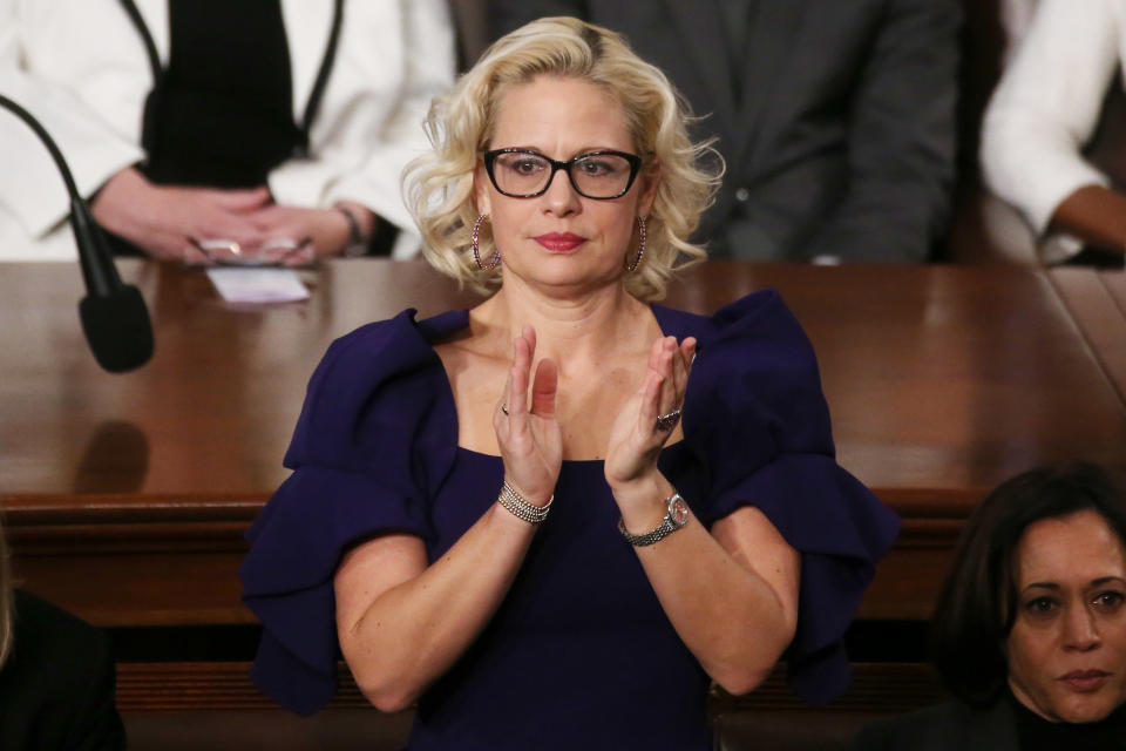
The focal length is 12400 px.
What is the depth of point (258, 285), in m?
11.354
